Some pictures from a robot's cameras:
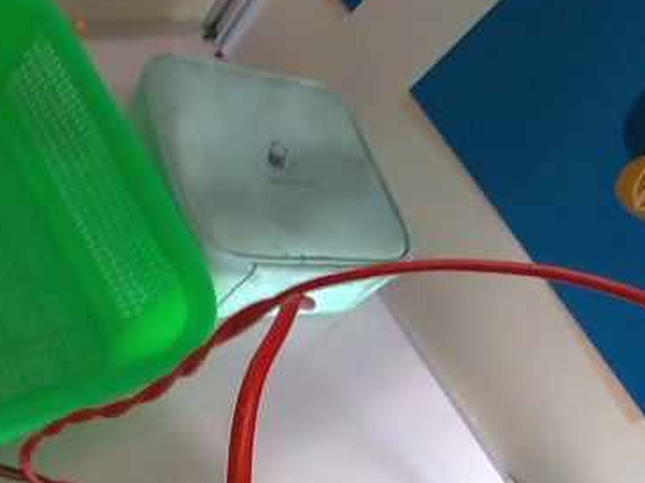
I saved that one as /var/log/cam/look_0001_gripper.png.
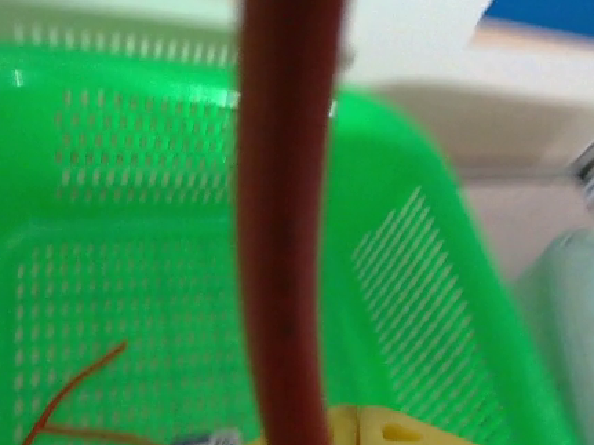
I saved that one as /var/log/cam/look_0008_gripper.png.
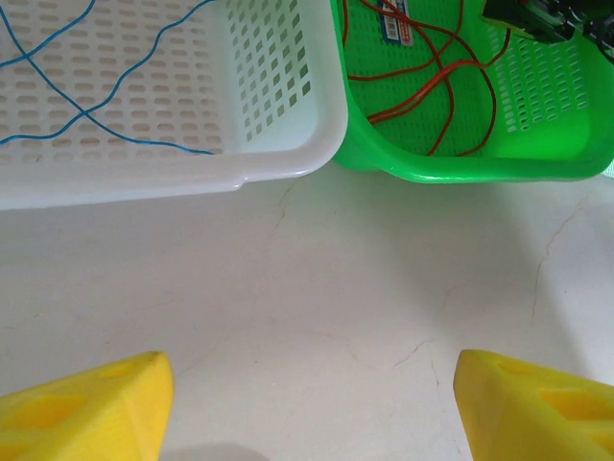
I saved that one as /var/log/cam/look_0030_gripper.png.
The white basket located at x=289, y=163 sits 18.1 cm from the camera.
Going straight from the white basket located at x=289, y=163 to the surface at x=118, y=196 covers 7.6 cm.
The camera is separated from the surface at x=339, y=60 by 20.1 cm.
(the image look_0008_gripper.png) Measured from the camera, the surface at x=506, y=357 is 24.7 cm away.
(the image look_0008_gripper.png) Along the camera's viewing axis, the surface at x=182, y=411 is 27.4 cm out.
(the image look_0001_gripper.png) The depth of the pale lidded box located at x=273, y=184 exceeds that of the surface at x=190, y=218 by 8.7 cm.
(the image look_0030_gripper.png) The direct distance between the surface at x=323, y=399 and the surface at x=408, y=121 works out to 24.6 cm.
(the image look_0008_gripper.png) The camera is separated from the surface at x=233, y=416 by 28.1 cm.
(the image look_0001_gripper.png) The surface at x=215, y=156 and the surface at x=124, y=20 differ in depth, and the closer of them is the surface at x=215, y=156.
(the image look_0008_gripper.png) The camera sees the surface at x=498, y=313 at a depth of 25.7 cm.
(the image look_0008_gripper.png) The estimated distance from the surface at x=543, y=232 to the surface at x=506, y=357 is 25.3 cm.
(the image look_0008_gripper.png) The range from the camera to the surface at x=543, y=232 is 46.3 cm.
